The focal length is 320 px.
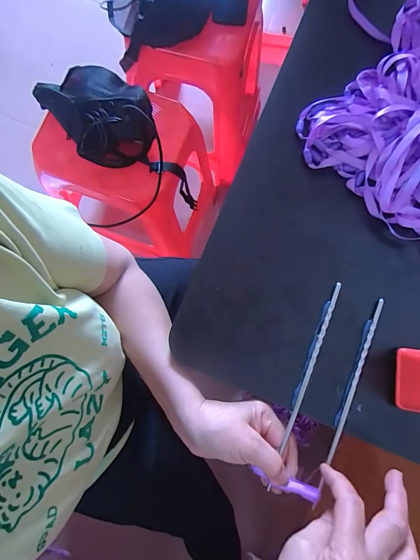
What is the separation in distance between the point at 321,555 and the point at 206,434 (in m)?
0.125

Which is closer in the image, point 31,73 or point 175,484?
point 175,484

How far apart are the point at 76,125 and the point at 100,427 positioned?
584mm

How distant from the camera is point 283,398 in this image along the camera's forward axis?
33.1 centimetres

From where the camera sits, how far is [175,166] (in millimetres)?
685

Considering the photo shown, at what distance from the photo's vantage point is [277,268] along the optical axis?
0.350m

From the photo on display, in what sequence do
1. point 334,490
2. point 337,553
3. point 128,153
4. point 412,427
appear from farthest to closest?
point 128,153, point 412,427, point 334,490, point 337,553

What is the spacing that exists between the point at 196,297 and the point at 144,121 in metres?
0.434

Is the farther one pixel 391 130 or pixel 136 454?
pixel 136 454

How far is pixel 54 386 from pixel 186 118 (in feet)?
2.147

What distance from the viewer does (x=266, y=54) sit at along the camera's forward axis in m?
1.174

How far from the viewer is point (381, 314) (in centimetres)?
34.6

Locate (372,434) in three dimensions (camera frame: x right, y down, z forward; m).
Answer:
(0.168, 0.160, 0.329)

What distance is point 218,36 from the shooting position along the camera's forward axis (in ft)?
2.412

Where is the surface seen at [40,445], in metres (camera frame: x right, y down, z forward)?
(-0.135, 0.132, 0.252)

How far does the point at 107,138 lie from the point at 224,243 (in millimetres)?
445

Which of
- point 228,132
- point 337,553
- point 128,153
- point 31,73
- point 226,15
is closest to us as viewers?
point 337,553

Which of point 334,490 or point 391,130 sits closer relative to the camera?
point 334,490

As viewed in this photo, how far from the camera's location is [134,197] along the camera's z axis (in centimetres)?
68.8

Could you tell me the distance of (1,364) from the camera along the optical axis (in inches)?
8.53

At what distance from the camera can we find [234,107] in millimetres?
879

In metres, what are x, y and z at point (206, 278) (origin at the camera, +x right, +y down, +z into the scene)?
(-0.004, -0.001, 0.353)

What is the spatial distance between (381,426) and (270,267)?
202mm
